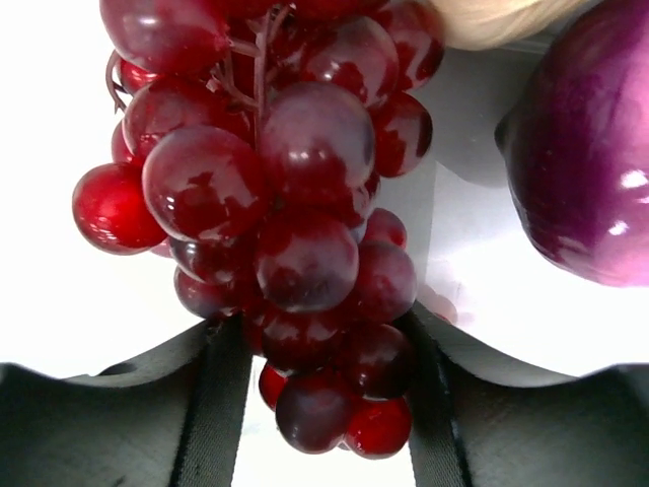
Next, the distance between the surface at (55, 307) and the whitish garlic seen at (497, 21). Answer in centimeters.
17.6
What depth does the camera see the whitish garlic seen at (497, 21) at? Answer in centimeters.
8.5
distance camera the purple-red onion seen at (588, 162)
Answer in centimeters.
8.2
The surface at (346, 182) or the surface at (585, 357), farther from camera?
surface at (585, 357)
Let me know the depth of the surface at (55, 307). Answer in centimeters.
15.5
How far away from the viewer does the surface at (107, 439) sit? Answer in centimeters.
5.3
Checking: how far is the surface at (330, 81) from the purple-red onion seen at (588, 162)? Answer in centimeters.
5.7
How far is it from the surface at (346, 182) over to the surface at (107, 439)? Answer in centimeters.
5.6
